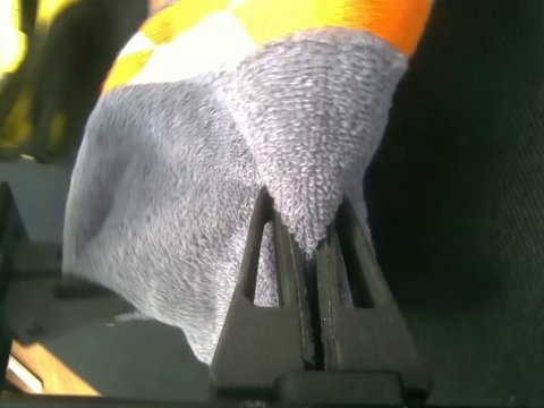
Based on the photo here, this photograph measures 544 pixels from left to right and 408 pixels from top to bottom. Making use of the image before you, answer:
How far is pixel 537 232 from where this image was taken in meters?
0.149

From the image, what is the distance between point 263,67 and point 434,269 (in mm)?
117

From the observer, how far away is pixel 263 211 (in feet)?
0.399

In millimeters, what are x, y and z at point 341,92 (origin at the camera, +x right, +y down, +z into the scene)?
(22, -35, 117)

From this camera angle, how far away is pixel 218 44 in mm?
148

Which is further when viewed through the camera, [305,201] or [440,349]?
[440,349]

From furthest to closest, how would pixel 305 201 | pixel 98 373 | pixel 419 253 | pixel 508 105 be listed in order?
pixel 98 373
pixel 419 253
pixel 508 105
pixel 305 201

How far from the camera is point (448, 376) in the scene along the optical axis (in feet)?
0.570

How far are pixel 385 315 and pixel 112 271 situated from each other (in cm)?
13.7

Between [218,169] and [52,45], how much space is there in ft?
0.558

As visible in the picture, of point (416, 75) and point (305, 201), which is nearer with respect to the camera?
point (305, 201)

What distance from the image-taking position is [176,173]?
0.543ft

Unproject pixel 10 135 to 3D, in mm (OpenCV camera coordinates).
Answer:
(-187, -49, 260)

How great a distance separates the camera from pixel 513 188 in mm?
151

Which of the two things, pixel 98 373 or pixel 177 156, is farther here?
pixel 98 373

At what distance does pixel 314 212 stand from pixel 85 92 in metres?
0.242

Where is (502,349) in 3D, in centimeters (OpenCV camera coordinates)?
(10.2, 6.4, 16.1)

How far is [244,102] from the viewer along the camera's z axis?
0.431 ft

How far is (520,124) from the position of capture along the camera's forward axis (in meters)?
0.147

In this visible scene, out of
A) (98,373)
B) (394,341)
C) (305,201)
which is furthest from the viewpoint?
(98,373)

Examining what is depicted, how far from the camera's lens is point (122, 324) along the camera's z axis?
0.986 feet

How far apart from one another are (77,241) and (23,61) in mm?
151

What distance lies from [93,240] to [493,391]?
0.667 ft
